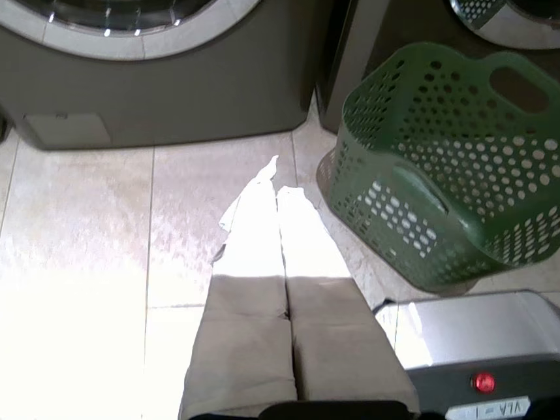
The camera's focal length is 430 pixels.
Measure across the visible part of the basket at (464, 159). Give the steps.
True size: about 42.0 cm
Opposite edges: (378, 256), (544, 71)
Size in pixels = sqrt((544 - 378)^2 + (256 - 71)^2) = 249 px
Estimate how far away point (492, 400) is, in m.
0.556
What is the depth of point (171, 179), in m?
1.008
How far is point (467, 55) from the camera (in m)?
0.782
